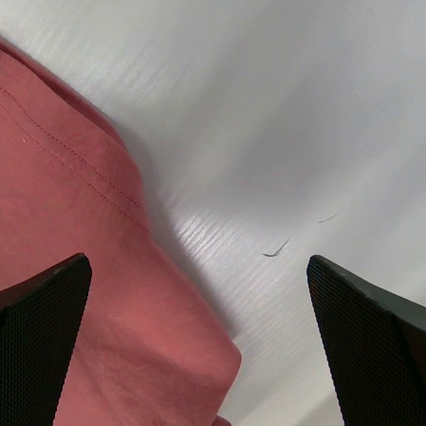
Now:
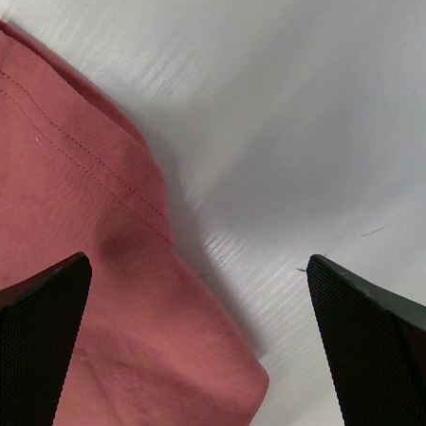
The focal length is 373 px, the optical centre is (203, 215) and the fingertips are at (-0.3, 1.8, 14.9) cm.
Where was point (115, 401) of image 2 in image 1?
[100, 381]
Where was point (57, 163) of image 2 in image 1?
[43, 162]
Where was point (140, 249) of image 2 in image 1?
[121, 238]
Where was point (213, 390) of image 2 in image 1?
[191, 367]
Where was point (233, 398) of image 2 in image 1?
[209, 374]
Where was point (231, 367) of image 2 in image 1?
[207, 345]
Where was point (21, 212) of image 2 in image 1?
[10, 207]
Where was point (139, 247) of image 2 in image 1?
[120, 236]
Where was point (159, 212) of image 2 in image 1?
[137, 204]
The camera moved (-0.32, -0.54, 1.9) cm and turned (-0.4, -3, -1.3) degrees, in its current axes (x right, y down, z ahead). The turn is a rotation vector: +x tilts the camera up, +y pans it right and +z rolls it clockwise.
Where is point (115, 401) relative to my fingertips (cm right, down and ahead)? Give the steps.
In image 1: (100, 381)
Lens distortion: small
Without the rotation = (100, 381) rotated by (0.4, 3, 1.3) degrees = (117, 374)
Parallax in y = 374 − 401 = -27 px
Pixels from centre = 374 − 215 = 159 px
Depth = (focal length × move down − pixels from centre × move ahead) ÷ parallax = (373 × (-0.54) − 159 × 1.9) ÷ (-27) = (-201.42 − 302.1) ÷ (-27) = -503.52 ÷ (-27) = 18.6 cm
Right of the camera = (x − centre x) × depth ÷ focal length = (115 − 203) × 18.6 ÷ 373 = -4.4 cm
Down from the camera = (y − centre y) × depth ÷ focal length = (401 − 215) × 18.6 ÷ 373 = 9.3 cm
From the fingertips = (right, down, depth) − fingertips = (-4.4, 9.3, 18.6) − (-0.3, 1.8, 14.9) = (-4.1, 7.5, 3.7) cm
Is that point where the fingertips would close? no
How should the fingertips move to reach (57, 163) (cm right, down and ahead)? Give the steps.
In image 1: (43, 162)
Lens distortion: small, but the shift is too small to rely on once the turn is undone
Depth by eye ≈ 15.1 cm
Right of the camera = (x − centre x) × depth ÷ focal length = (57 − 203) × 15.1 ÷ 373 = -5.9 cm
Down from the camera = (y − centre y) × depth ÷ focal length = (163 − 215) × 15.1 ÷ 373 = -2.1 cm
From the fingertips = (right, down, depth) − fingertips = (-5.9, -2.1, 15.1) − (-0.3, 1.8, 14.9) = (-5.6, -3.9, 0.2) cm
Is that point where the fingertips would close? no
